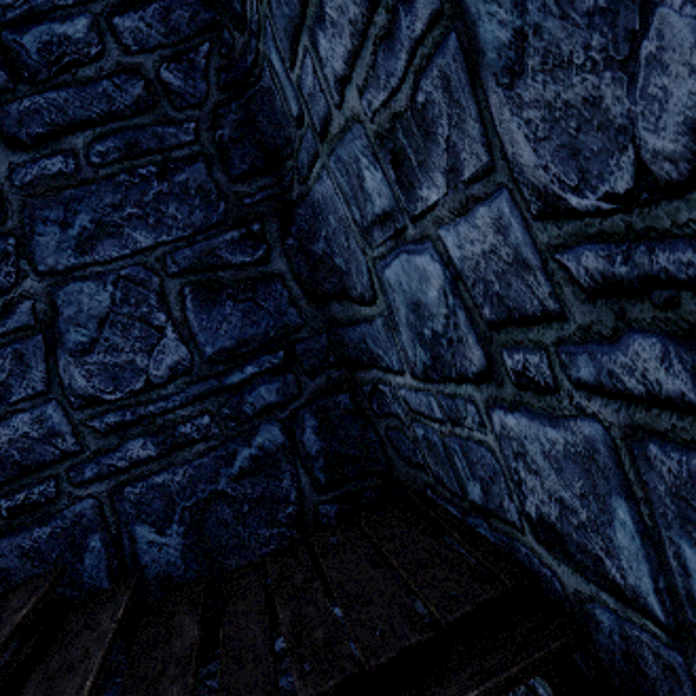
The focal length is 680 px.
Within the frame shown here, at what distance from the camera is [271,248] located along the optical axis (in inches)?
179

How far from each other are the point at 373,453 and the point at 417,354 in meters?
1.59

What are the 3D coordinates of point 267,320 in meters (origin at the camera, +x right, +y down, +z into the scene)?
(-0.52, -0.21, 4.58)

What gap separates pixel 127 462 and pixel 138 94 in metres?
2.39

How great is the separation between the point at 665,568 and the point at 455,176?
1162mm

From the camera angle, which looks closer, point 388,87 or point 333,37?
point 388,87

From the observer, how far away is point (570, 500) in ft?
6.85

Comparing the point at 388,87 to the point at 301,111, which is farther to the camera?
the point at 301,111

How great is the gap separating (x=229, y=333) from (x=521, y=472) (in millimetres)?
2595

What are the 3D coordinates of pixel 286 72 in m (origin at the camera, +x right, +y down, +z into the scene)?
(-0.32, -1.48, 3.50)

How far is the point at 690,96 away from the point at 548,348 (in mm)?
919

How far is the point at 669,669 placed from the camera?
6.21 feet

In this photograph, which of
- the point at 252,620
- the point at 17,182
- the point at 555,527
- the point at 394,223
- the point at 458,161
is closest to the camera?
the point at 458,161

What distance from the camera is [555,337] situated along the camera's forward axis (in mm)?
1737

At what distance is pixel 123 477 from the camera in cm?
445

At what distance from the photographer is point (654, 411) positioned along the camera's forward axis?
1.43 metres

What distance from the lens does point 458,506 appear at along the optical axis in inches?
141

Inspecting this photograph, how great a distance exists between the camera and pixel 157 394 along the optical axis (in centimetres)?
448

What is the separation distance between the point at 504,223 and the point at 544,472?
88cm

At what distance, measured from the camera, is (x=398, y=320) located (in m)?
3.26

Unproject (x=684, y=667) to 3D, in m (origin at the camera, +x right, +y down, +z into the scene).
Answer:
(0.88, 0.81, 1.80)

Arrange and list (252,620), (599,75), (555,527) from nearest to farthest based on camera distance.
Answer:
(599,75), (555,527), (252,620)

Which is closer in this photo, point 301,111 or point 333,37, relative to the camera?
point 333,37
